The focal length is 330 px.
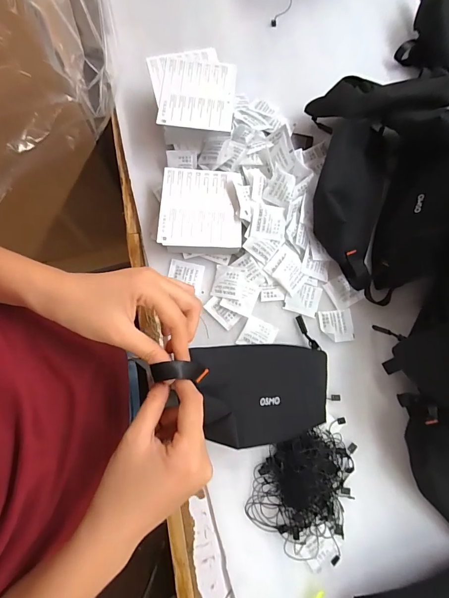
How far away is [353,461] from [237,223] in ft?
1.02

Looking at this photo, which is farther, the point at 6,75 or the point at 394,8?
the point at 394,8

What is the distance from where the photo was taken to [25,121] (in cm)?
39.5

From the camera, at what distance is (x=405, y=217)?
0.42 m

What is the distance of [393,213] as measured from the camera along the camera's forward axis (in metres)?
0.43

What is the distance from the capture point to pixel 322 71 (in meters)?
0.52

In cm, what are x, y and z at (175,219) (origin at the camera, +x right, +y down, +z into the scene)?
(-5.9, -9.7, 39.9)

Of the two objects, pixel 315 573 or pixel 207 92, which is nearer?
pixel 315 573

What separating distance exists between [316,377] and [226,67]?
41.2 centimetres

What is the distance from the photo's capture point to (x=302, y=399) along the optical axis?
0.36 meters

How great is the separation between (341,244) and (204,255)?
6.80 inches

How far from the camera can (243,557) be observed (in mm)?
352

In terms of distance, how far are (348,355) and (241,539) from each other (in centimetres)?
23.9

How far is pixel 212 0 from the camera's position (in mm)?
575

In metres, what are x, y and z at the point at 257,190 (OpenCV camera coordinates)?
(0.041, -0.136, 0.411)

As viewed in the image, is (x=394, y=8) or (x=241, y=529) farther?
(x=394, y=8)

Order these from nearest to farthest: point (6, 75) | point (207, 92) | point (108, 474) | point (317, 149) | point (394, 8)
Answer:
point (108, 474) → point (6, 75) → point (207, 92) → point (317, 149) → point (394, 8)

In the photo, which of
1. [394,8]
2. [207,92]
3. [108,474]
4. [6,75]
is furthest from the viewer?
[394,8]

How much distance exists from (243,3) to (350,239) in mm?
473

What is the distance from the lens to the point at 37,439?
0.849ft

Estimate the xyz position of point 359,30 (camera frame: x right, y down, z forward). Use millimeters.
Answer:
(221, -439, 537)

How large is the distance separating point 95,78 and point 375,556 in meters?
0.67

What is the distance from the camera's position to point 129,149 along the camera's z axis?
17.96 inches
